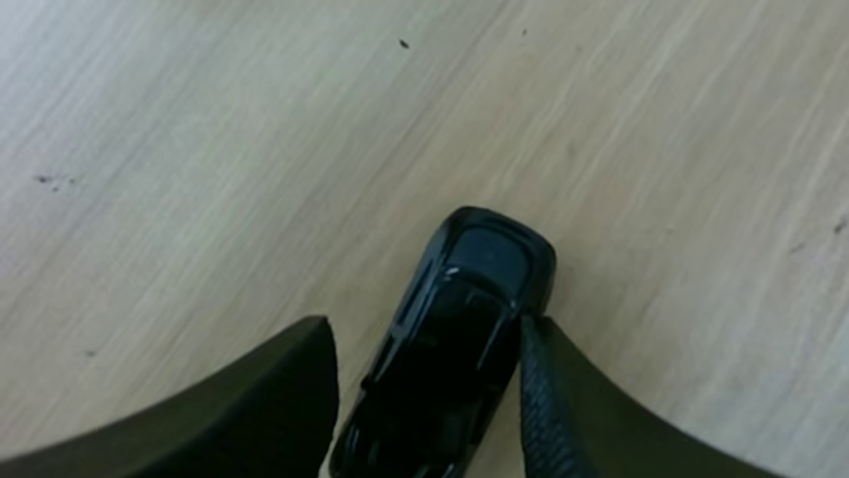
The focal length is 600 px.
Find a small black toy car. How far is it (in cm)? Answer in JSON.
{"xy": [445, 365], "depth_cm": 12.0}
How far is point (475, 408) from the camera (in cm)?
12.1
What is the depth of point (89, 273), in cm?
14.1
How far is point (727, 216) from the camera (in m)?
0.14
